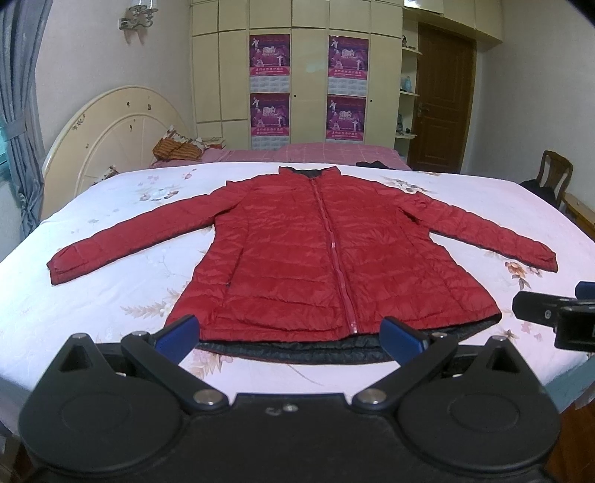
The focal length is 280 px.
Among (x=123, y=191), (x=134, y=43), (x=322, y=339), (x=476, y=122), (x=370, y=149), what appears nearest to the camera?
(x=322, y=339)

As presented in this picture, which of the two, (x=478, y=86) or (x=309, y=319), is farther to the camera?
(x=478, y=86)

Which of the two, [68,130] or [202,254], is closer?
[202,254]

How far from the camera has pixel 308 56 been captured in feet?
7.273

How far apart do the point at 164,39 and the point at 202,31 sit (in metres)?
0.571

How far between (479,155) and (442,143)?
53.3cm

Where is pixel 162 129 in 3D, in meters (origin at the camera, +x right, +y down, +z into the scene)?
(-0.994, -0.982, 1.935)

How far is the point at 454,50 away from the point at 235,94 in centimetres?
267.4

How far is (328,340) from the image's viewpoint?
0.349m

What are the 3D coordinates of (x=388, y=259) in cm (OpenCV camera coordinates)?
(19.0, 1.2, 51.1)

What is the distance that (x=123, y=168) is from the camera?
1.525 meters

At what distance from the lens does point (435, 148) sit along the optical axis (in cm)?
308.1

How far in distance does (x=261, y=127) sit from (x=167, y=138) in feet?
3.440

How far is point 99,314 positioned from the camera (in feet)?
1.263

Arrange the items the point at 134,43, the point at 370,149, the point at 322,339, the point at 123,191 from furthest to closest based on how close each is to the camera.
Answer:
the point at 370,149 > the point at 134,43 > the point at 123,191 > the point at 322,339

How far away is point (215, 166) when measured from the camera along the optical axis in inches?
38.56

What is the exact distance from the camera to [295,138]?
272.9 cm

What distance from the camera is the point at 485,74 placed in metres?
2.285

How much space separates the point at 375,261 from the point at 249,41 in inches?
104.51

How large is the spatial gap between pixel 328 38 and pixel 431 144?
185.6 centimetres

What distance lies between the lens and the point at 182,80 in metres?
2.114

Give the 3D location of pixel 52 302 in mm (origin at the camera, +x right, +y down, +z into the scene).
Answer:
(-447, 95, 391)

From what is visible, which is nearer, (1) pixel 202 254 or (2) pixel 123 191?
(1) pixel 202 254
